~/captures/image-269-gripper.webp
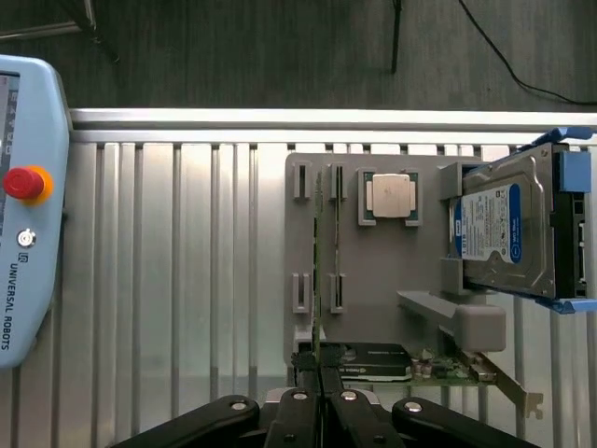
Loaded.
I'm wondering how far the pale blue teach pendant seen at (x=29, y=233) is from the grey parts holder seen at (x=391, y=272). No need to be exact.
approximately 35 centimetres
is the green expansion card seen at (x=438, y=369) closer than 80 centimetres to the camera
yes
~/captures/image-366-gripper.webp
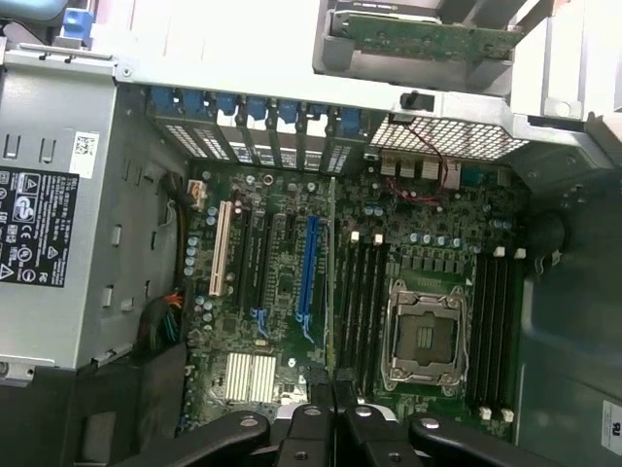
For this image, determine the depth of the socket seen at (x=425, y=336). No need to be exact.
approximately 36 centimetres
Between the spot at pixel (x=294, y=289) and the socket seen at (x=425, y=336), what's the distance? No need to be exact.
approximately 13 centimetres
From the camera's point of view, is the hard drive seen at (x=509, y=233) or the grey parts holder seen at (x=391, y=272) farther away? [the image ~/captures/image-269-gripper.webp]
the grey parts holder
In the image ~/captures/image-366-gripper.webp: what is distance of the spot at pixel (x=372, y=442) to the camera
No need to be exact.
approximately 8 centimetres
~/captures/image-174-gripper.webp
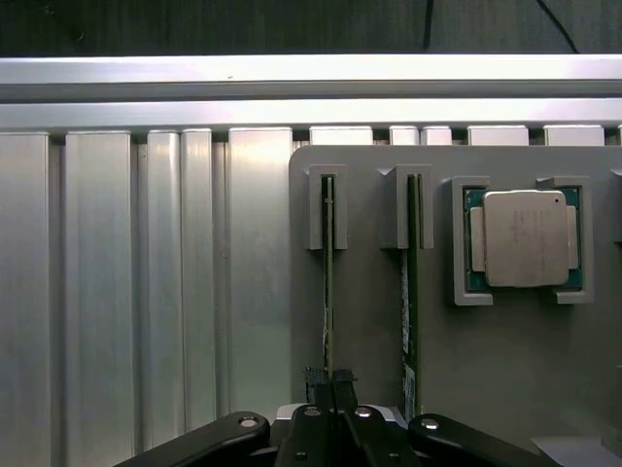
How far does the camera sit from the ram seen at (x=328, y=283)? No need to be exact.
approximately 16 centimetres
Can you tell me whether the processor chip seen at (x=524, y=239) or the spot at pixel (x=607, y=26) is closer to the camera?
the processor chip seen at (x=524, y=239)
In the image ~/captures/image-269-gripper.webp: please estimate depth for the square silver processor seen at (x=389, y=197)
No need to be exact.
approximately 37 centimetres
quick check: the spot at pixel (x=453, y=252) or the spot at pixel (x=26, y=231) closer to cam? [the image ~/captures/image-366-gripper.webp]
the spot at pixel (x=26, y=231)
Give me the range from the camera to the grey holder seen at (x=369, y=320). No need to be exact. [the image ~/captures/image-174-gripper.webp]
approximately 18 centimetres
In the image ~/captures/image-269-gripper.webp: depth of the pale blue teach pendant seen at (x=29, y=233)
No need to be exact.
approximately 34 centimetres
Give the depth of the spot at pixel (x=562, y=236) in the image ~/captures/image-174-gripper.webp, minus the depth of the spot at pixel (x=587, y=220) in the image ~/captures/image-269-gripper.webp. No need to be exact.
-7 centimetres
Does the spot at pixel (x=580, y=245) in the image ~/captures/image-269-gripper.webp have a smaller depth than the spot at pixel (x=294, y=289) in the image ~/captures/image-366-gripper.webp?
yes
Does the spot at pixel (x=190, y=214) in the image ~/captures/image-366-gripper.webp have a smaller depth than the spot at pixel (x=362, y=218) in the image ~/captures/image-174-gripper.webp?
no
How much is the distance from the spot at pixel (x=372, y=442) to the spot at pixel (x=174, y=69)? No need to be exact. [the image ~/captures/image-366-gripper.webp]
approximately 21 centimetres
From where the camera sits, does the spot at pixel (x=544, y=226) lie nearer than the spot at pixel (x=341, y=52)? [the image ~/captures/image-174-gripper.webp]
yes
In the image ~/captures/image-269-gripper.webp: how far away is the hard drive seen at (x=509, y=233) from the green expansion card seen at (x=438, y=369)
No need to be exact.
approximately 13 centimetres
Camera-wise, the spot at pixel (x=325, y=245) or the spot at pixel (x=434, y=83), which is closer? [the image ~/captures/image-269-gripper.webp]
the spot at pixel (x=325, y=245)
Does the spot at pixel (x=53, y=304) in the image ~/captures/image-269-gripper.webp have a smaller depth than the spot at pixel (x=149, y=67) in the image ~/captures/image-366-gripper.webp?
no
